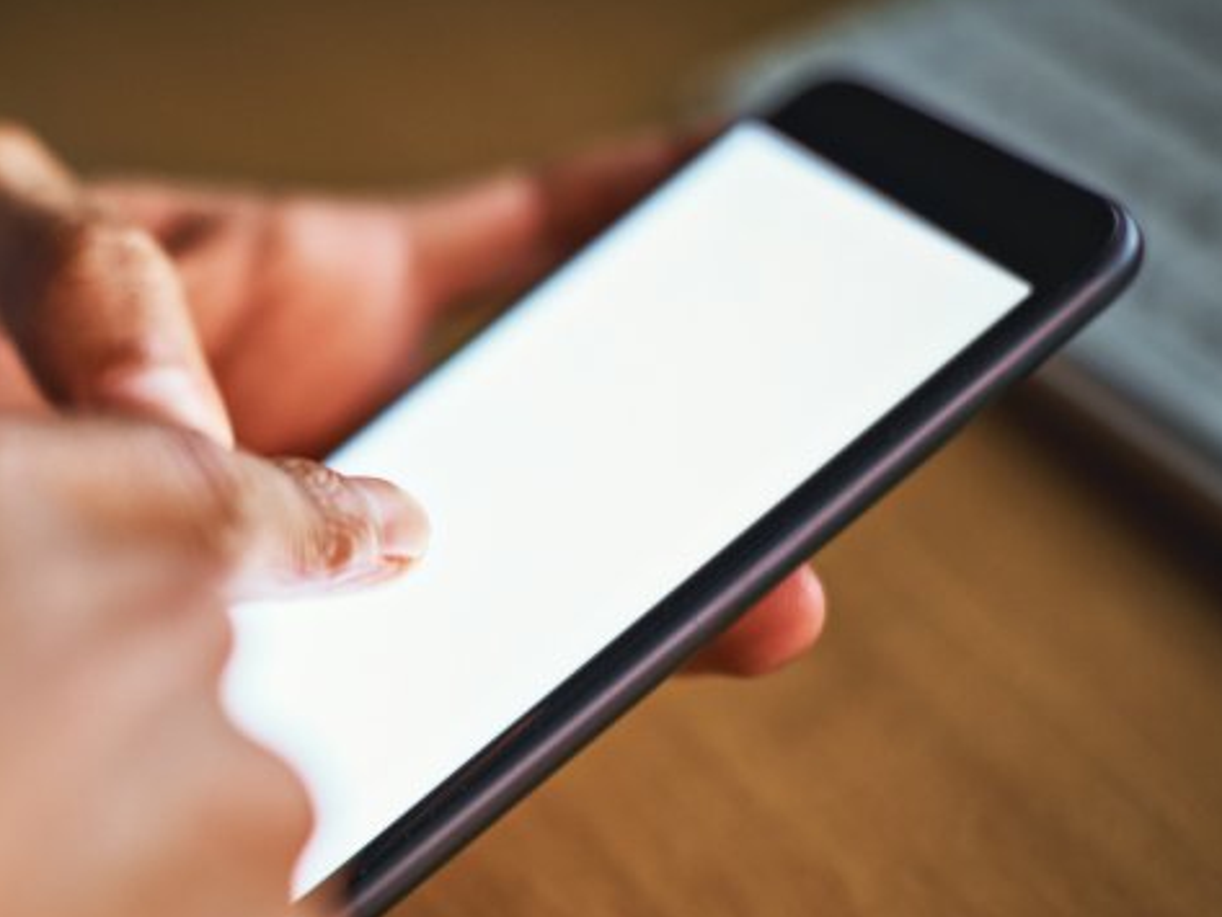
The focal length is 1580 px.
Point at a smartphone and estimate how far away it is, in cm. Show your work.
Position in the image: (657, 461)
Edges: (300, 864), (998, 151)
Size in pixels = √((998 - 300)² + (864 - 151)²) = 998 px
Physical size ≈ 12.2 cm
Distance from the camera = focal length × physical size / size in pixels = 1580 × 12.2 / 998 = 19.3 cm
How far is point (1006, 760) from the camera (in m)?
0.19
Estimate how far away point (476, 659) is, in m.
0.19
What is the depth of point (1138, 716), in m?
0.20
